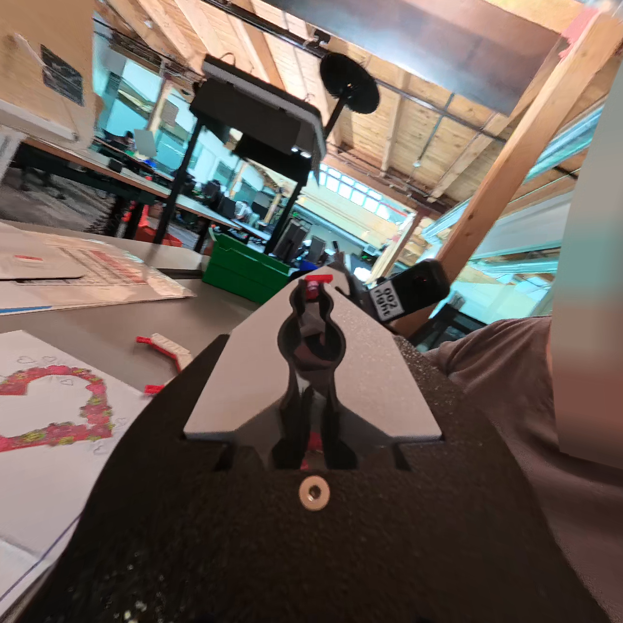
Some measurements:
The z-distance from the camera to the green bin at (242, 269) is 633 mm.
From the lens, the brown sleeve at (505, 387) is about 312 mm away.
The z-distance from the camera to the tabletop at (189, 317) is 428 mm.
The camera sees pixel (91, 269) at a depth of 404 mm.
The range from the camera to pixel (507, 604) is 38 mm.
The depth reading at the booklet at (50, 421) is 182 mm.
